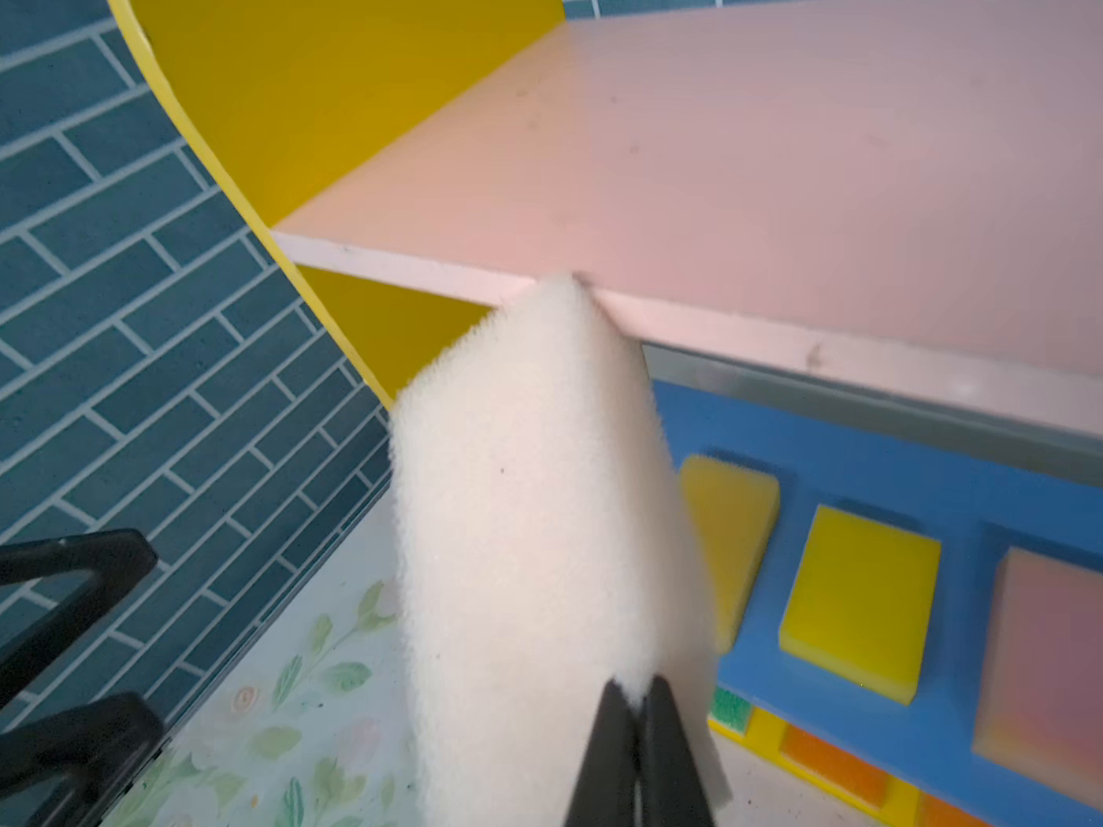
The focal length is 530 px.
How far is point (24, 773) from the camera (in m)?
0.102
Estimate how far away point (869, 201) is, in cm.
12.8
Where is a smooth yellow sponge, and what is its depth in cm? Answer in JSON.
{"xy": [866, 578], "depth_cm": 31.1}
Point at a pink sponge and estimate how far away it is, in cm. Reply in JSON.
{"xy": [1082, 699], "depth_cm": 25.1}
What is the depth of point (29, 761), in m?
0.103
